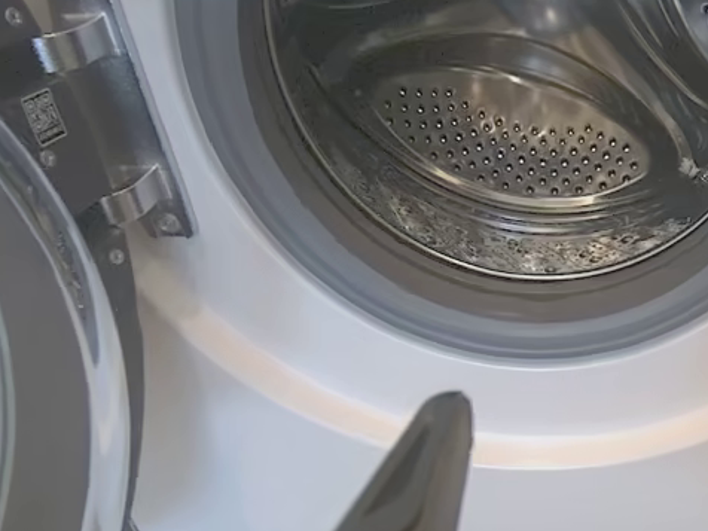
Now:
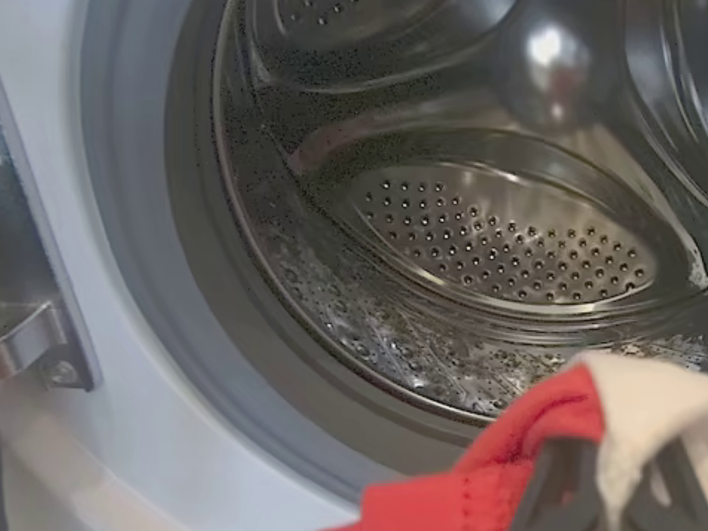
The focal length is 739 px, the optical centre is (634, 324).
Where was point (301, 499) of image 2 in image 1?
[358, 328]
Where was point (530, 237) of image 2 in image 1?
[533, 136]
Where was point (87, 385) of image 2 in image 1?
[187, 233]
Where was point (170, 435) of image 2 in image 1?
[252, 272]
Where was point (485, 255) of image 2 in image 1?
[494, 154]
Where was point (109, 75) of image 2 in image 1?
out of view
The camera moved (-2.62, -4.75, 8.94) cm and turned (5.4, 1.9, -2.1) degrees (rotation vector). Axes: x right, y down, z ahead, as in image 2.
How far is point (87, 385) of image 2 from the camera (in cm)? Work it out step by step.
In image 1: (187, 233)
Lens distortion: too large to triangulate
Depth ≈ 30.3 cm
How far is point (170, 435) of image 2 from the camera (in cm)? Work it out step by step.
In image 1: (252, 272)
Lens distortion: small
With the camera's turn undone = (252, 272) rotated by (-5.4, -1.9, 2.1) degrees = (223, 327)
Disparity in y = 327 - 435 = -108 px
Pixels from centre = 327 - 324 = 3 px
Depth = (focal length × move down - pixels from centre × move ahead) / disparity = (739 × (-4.75) - 3 × 8.94) / (-108) = (-3510.25 - 26.82) / (-108) = -3537.07 / (-108) = 32.8 cm
